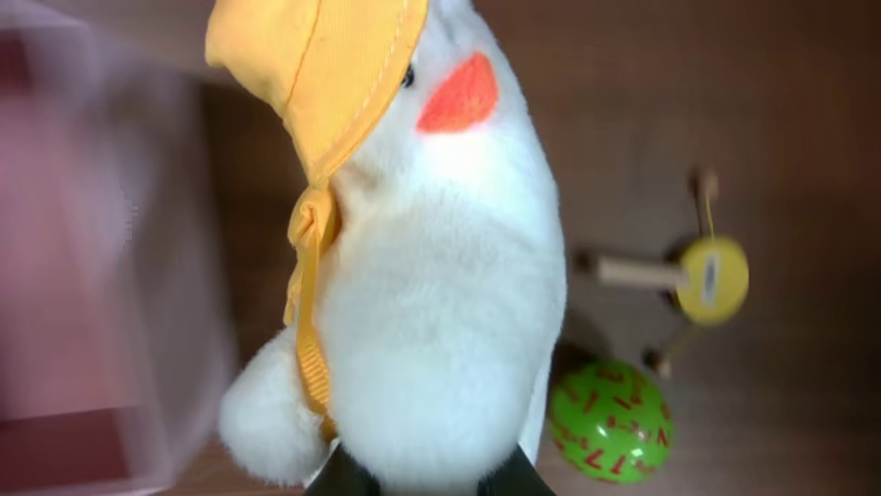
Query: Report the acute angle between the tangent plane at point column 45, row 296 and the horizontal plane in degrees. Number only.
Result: 1
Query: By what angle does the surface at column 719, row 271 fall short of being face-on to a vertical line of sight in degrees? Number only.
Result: 2
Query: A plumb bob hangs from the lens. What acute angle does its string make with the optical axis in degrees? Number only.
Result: 8
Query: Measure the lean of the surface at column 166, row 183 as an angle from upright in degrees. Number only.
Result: 5
